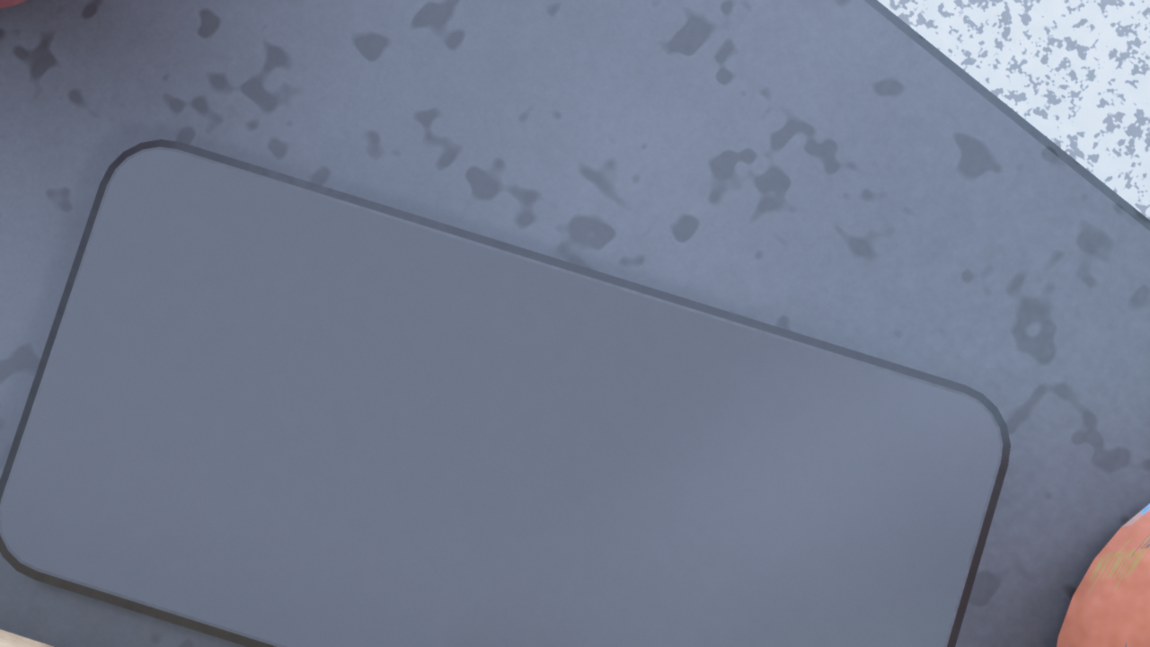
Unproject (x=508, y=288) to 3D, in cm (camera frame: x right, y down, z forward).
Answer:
(-1.1, -0.6, 43.5)

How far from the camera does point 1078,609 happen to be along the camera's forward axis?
1.386 feet

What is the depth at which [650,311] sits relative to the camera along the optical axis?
0.434 metres

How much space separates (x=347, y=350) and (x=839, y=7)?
0.329ft

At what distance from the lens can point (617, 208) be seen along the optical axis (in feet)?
1.458

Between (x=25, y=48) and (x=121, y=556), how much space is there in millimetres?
87

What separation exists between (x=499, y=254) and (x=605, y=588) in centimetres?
5.6

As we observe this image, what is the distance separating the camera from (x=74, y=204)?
444mm

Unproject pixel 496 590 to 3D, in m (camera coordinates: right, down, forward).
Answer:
(-0.013, 0.043, 0.429)

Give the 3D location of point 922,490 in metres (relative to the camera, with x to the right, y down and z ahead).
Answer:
(0.056, 0.027, 0.431)

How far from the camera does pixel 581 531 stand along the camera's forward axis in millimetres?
430

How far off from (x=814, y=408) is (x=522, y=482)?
1.91 inches

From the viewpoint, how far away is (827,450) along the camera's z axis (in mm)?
432

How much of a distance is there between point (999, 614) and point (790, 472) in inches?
1.66

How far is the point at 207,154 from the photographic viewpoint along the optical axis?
0.438 meters

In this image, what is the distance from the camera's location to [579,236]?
1.456 feet

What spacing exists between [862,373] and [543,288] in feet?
0.175

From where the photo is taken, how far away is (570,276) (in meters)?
0.435
